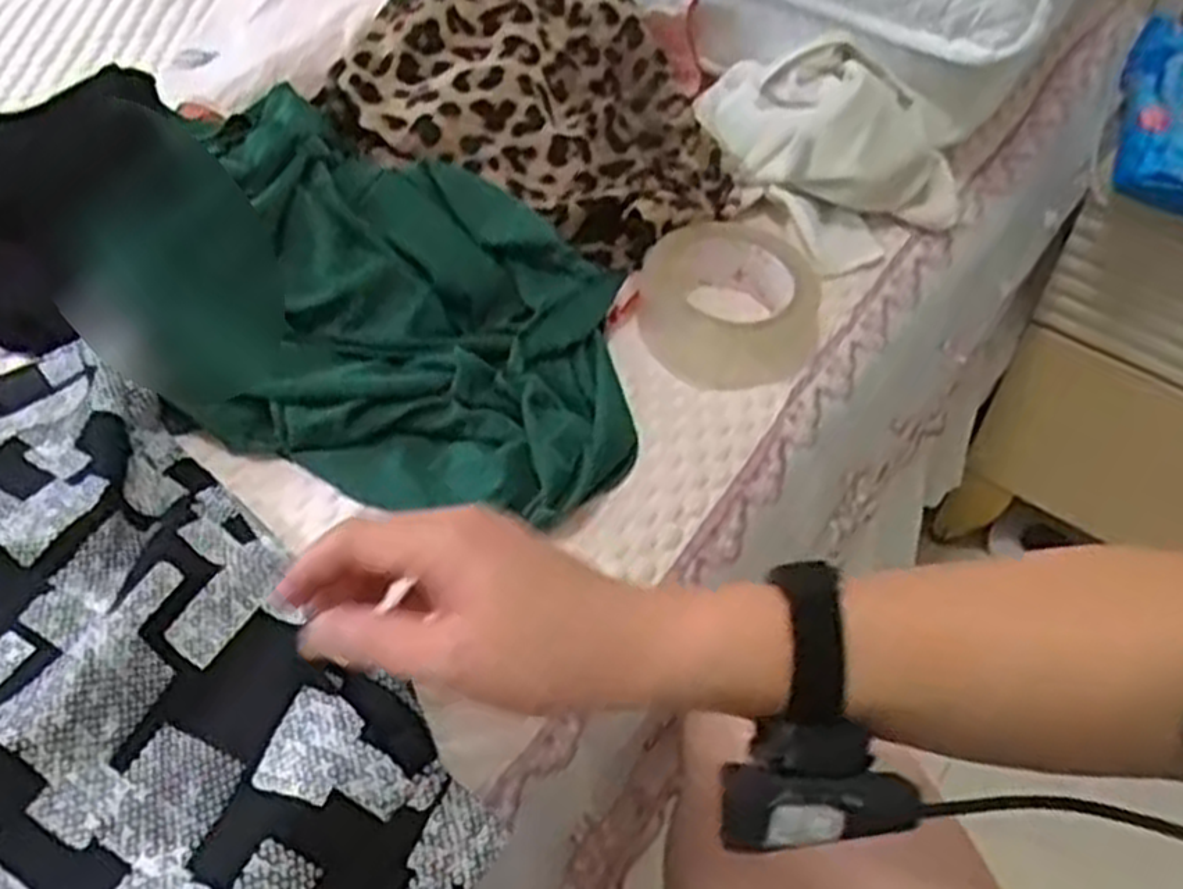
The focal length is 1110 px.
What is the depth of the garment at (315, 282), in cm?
63.4
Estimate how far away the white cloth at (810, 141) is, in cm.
77.0
